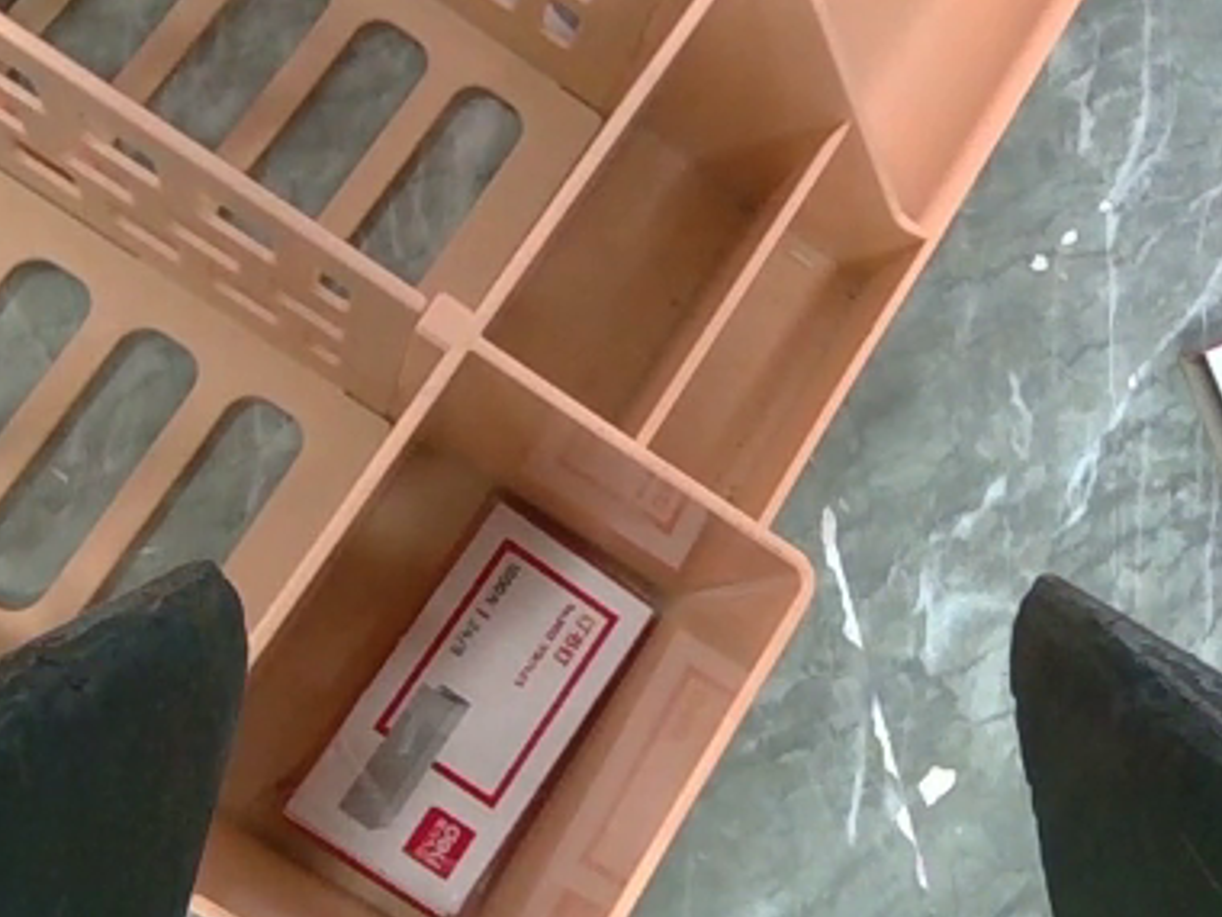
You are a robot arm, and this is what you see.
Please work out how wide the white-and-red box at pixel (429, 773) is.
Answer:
3.6 cm, roughly.
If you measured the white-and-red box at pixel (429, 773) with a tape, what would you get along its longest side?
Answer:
Estimated 7.0 cm.
